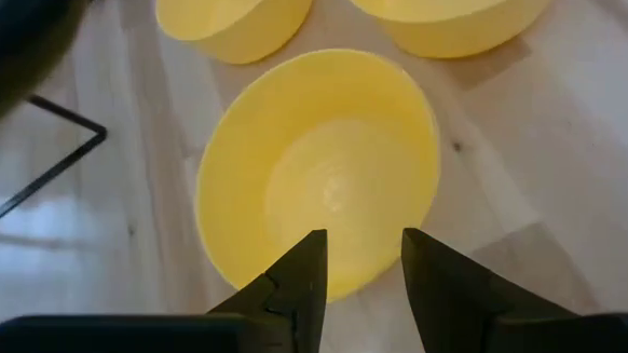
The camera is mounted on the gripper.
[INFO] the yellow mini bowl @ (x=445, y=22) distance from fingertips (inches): 4
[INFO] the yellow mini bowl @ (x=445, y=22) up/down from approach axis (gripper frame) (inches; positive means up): 3
